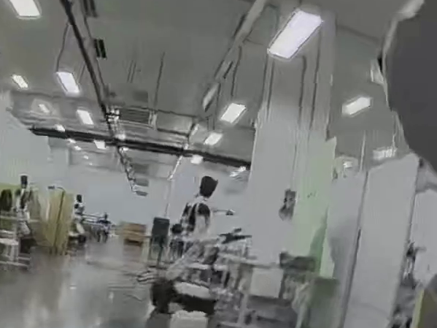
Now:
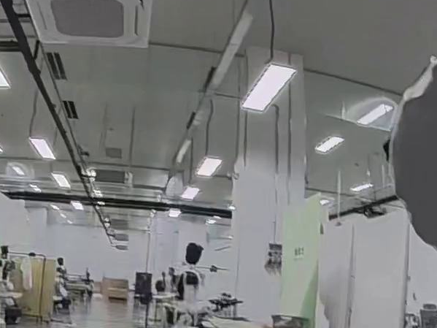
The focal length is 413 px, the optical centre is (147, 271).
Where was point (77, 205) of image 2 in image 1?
[100, 145]
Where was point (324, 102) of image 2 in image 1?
[353, 62]
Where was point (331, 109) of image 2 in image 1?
[360, 69]
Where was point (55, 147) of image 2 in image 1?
[82, 84]
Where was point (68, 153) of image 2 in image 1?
[95, 92]
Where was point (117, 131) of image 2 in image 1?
[145, 74]
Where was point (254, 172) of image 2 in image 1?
[276, 121]
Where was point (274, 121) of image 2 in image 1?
[300, 72]
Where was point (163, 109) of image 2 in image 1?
[191, 54]
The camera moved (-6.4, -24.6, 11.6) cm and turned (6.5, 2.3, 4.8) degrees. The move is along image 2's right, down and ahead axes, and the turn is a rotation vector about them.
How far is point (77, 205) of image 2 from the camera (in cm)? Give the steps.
In image 1: (100, 145)
Lens distortion: too large to triangulate
Depth ≈ 719.4 cm
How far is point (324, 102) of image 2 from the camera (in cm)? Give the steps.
In image 1: (353, 62)
Lens distortion: too large to triangulate
Depth ≈ 627.1 cm
